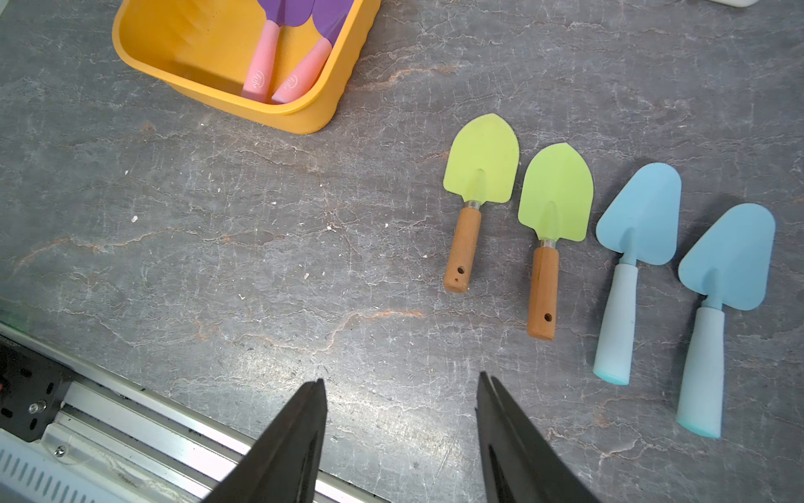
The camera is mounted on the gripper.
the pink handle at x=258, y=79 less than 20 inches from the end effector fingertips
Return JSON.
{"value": true}
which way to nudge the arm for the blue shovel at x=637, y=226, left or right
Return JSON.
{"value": "right"}
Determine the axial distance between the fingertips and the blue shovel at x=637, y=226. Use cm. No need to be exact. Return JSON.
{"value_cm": 20}
